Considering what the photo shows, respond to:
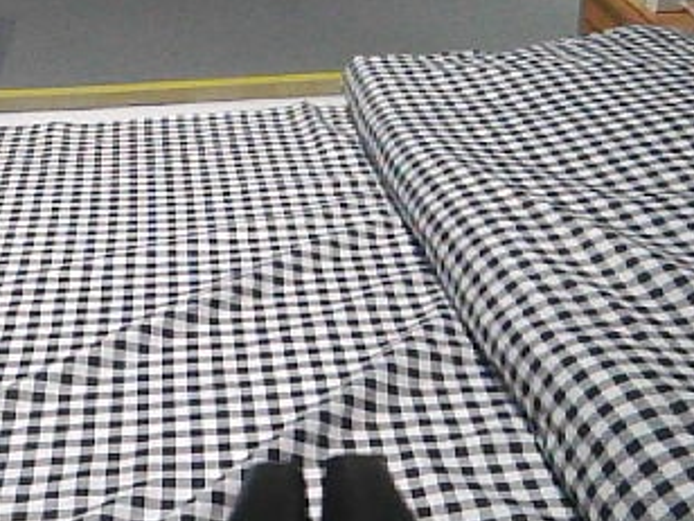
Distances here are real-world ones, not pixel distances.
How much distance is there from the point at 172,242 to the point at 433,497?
46.1cm

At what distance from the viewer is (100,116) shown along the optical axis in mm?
1475

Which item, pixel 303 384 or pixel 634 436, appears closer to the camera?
pixel 634 436

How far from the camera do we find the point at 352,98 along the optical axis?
4.564 ft

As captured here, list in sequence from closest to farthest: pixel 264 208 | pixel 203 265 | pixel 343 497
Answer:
pixel 343 497 < pixel 203 265 < pixel 264 208

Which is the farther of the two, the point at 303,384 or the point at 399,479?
the point at 303,384

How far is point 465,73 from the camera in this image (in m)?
1.375

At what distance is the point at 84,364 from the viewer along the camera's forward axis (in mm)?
944

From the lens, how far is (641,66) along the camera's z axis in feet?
4.368

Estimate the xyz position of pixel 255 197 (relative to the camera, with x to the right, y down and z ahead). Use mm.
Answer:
(-101, -70, 1238)

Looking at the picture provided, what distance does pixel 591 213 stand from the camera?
102.9 centimetres

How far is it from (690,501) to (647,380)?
11.7cm

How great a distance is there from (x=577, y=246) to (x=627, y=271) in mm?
55

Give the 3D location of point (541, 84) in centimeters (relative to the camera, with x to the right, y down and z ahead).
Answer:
(22.9, -20.7, 131.9)

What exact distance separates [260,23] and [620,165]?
265.0 cm

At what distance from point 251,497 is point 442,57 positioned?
1359 millimetres

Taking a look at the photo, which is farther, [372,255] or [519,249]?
[372,255]

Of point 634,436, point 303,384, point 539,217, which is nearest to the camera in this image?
point 634,436

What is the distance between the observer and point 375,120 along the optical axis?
4.249ft

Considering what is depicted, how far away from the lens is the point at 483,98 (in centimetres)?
130.6

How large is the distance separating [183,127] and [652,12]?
863 millimetres

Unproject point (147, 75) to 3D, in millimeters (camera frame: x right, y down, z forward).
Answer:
(-569, -528, 3173)

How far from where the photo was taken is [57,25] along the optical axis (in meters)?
3.611
